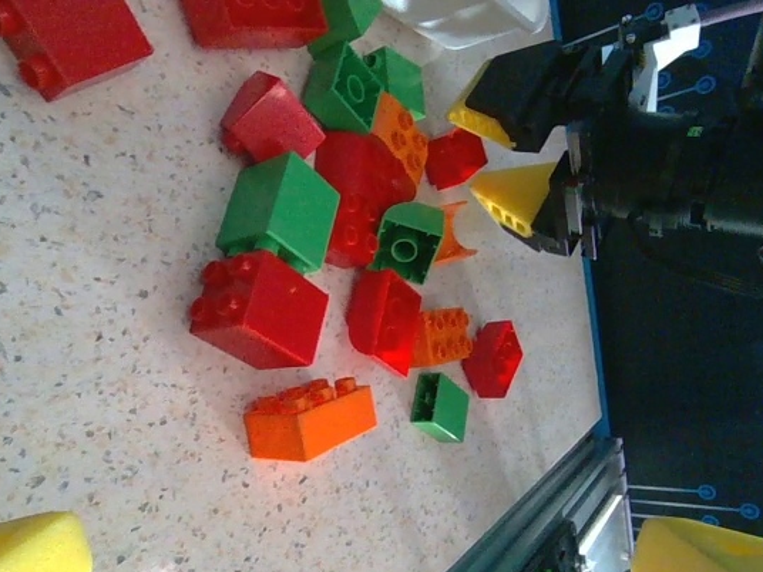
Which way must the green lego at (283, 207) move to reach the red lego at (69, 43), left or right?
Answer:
left
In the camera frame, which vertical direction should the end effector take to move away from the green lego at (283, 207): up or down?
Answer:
down
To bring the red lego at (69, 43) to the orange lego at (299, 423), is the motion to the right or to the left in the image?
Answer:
right
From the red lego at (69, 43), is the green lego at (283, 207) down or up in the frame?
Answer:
down
